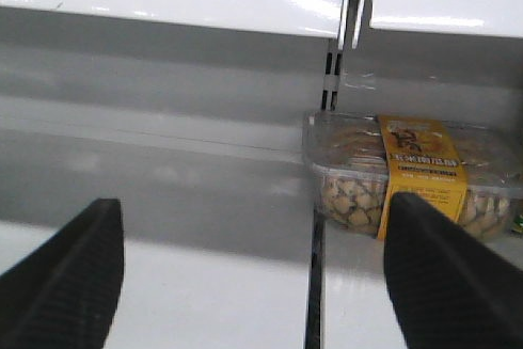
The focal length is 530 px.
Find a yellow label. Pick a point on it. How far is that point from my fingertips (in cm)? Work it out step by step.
Where the fingertips would meet: at (255, 234), depth ≈ 12.0 cm
Yellow label: at (423, 161), depth ≈ 53.4 cm
Ahead = object depth - fingertip depth = 53.4 - 12.0 = 41.4 cm
Right of the fingertips ≈ 16.9 cm
Down from the fingertips ≈ 3.0 cm
Distance = √(ahead² + right² + down²) = √(41.4² + 16.9² + 3.0²) = 44.8 cm
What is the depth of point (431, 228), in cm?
9.8
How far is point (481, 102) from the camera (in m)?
0.637
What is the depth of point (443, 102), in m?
0.645
